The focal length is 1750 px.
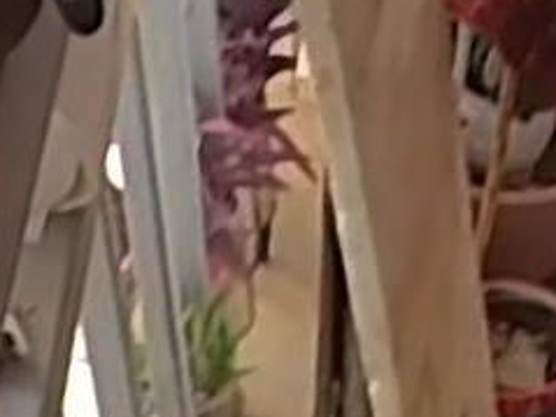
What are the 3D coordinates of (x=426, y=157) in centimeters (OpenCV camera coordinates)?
(9.9, -3.4, 116.0)

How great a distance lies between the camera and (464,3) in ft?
4.019

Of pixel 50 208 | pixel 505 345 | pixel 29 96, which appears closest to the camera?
pixel 29 96

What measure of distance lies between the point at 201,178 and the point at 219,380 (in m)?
0.137

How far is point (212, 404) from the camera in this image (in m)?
1.124

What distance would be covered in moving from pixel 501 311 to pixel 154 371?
680mm

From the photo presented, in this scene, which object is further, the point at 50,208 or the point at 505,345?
the point at 505,345

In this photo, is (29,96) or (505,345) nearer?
(29,96)

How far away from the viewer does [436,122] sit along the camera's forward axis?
1167 millimetres

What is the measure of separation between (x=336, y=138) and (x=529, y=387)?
2.646 ft

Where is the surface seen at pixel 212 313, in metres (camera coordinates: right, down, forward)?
(-0.042, 0.067, 1.129)

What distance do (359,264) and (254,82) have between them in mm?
397

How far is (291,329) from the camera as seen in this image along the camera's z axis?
1404mm

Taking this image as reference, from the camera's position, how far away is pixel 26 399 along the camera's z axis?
0.606 meters

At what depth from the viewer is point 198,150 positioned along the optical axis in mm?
1159

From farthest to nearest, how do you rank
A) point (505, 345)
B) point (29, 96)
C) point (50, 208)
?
point (505, 345)
point (50, 208)
point (29, 96)

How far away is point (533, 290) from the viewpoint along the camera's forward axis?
1.698 metres

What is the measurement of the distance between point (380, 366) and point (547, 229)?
0.776 metres

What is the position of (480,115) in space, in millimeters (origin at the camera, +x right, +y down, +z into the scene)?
(204, -94, 1760)

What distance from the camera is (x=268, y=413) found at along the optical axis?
140.3 cm

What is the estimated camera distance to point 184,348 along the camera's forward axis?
1094mm

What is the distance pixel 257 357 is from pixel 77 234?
0.773 meters
